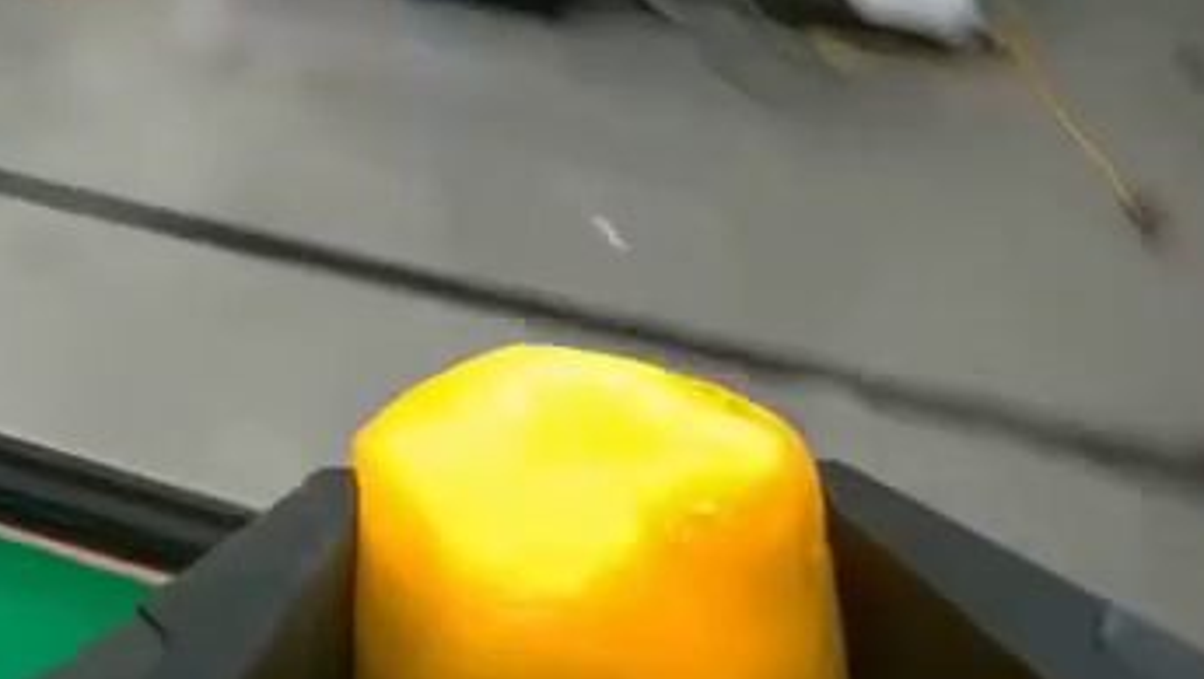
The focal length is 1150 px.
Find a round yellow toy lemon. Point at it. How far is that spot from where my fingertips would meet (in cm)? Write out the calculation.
Where the fingertips would meet: at (575, 522), depth ≈ 10.9 cm
Round yellow toy lemon: at (582, 631), depth ≈ 8.2 cm
Ahead = object depth - fingertip depth = 8.2 - 10.9 = -2.7 cm
Right of the fingertips ≈ -0.2 cm
Down from the fingertips ≈ 0.3 cm
Total distance = sqrt(ahead^2 + right^2 + down^2) = sqrt((-2.7)^2 + (-0.2)^2 + 0.3^2) = 2.7 cm
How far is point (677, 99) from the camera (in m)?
2.340
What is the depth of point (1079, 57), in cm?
265.3
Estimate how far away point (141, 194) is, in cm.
196.9
